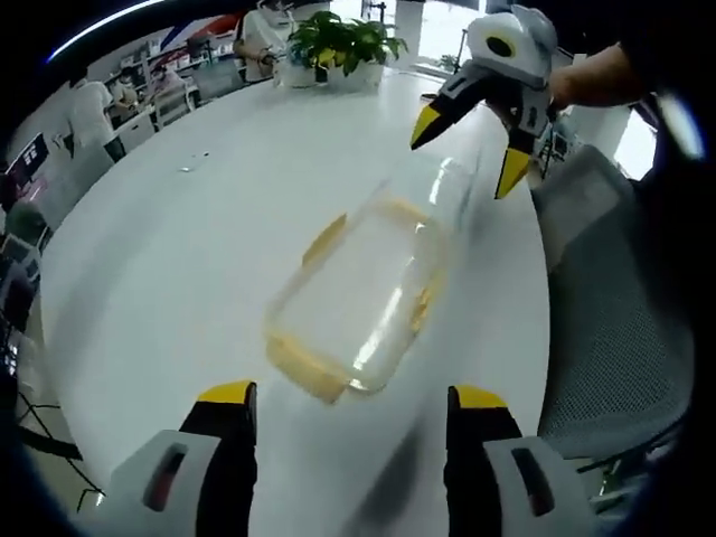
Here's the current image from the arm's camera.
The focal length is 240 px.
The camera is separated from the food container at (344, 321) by 0.187 metres.
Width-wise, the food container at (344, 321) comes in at 0.112 metres.
